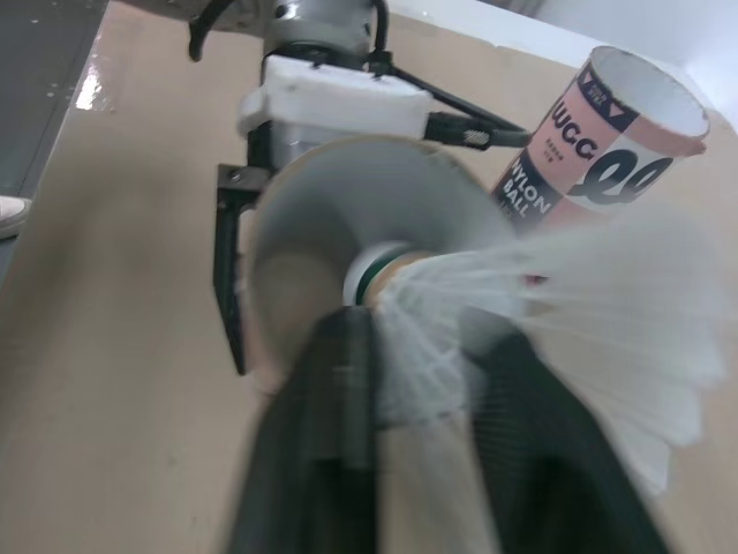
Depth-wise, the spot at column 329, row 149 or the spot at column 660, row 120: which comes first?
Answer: the spot at column 329, row 149
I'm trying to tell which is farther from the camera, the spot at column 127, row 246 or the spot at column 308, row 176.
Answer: the spot at column 127, row 246
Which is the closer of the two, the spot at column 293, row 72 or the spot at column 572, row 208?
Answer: the spot at column 293, row 72
